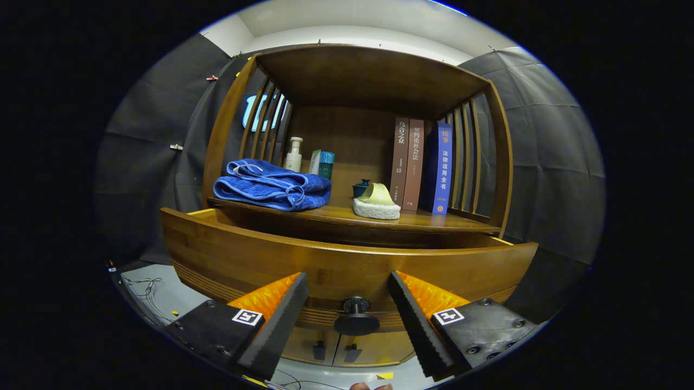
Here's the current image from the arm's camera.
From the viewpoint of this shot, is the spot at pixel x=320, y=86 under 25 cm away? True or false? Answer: false
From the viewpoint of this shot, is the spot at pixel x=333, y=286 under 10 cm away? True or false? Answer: false
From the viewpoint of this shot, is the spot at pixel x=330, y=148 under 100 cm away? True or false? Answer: true
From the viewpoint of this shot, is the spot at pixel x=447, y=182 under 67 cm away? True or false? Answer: true
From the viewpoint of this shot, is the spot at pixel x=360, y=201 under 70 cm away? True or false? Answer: true
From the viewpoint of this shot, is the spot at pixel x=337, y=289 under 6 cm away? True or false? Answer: false
